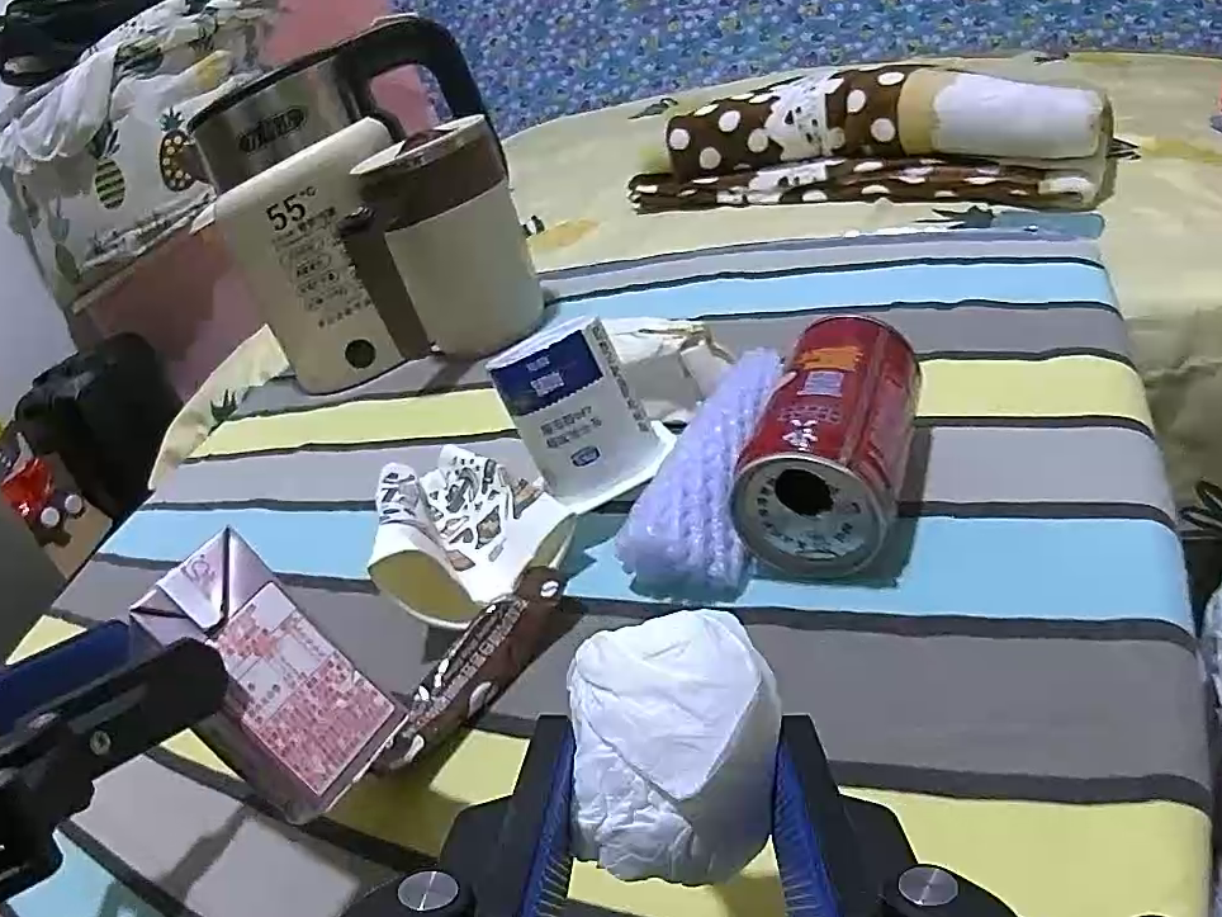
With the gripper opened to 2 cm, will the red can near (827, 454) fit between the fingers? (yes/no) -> no
